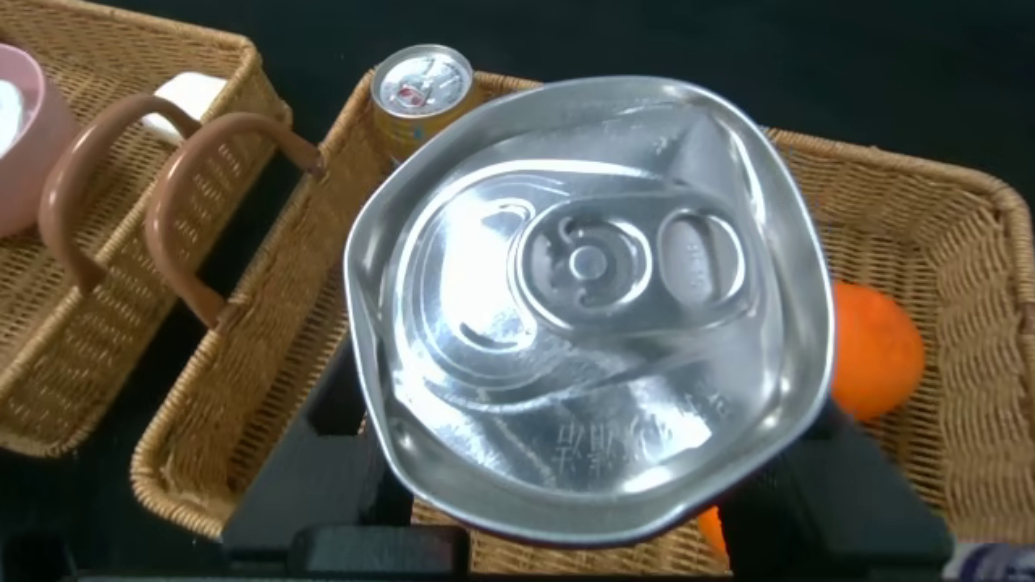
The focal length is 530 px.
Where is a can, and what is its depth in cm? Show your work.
Pixel: (422, 88)
Edge pixels: (375, 124), (463, 58)
Size in the image = sqrt((463 - 375)^2 + (124 - 58)^2) = 110 px
Actual size: about 6.5 cm
Depth = focal length * actual size / size in the image = 530 * 6.5 / 110 = 31.3 cm
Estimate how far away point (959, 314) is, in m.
0.302
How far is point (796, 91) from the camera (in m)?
0.414
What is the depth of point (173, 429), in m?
0.255
